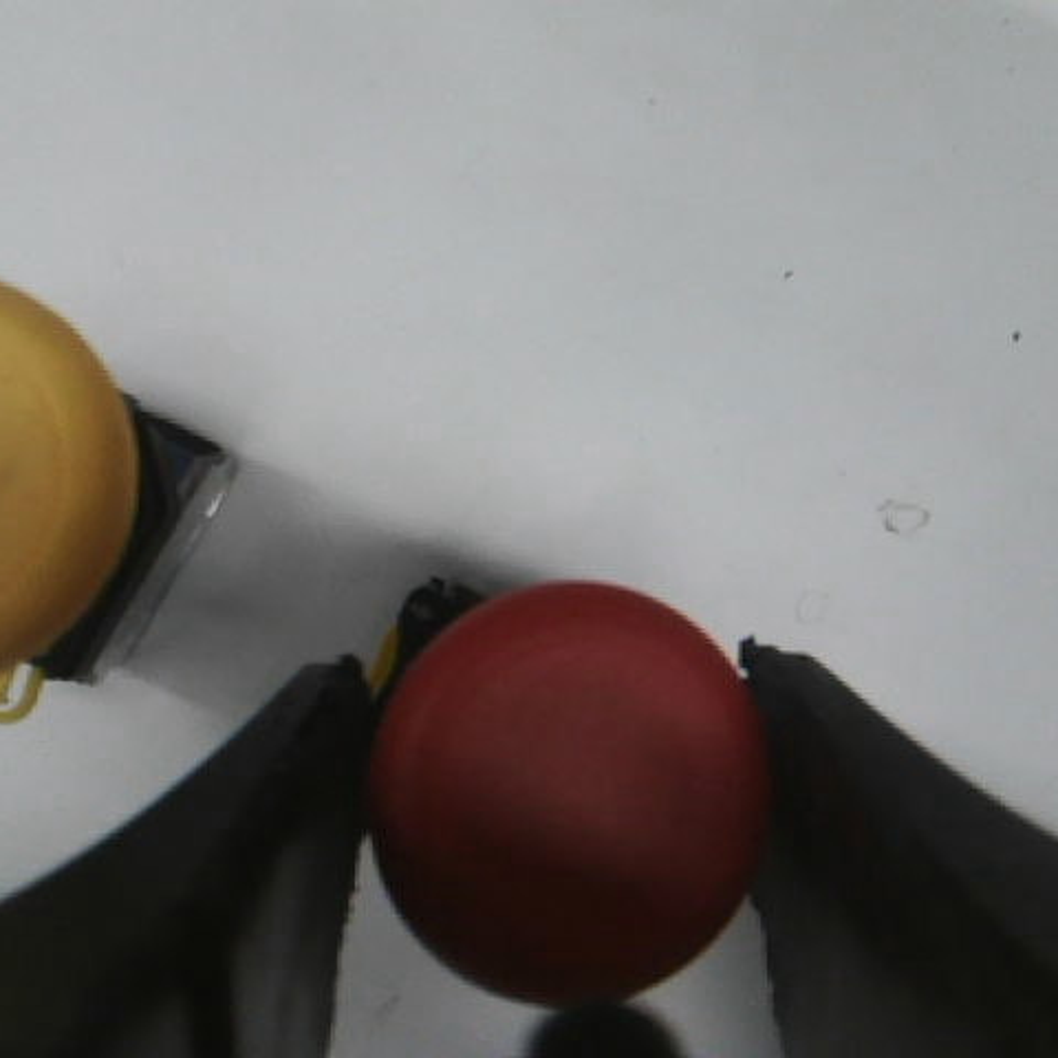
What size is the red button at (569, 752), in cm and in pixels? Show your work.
True span ≈ 3.8 cm
Edges: (569, 583), (569, 1001)
Span in the image = 1001 - 583 = 418 px
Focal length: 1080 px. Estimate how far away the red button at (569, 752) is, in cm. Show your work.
Distance from the camera = focal length · true span / span in the image = 1080 · 3.8 / 418 = 9.8 cm
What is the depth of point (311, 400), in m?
0.18
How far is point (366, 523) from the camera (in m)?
0.18
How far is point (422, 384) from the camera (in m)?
0.18
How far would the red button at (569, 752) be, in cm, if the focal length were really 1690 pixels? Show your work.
Distance from the camera = focal length · true span / span in the image = 1690 · 3.8 / 418 = 15.4 cm
